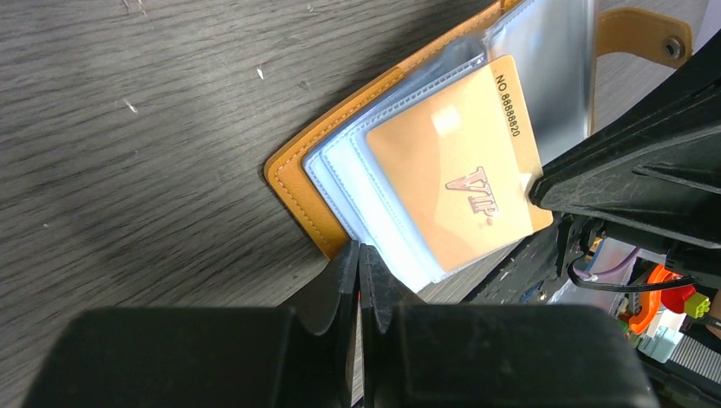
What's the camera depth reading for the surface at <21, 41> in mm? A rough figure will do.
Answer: 73
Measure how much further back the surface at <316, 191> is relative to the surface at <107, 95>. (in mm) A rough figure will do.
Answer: 42
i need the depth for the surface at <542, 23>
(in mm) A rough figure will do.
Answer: 143
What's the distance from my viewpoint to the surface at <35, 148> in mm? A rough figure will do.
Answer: 80
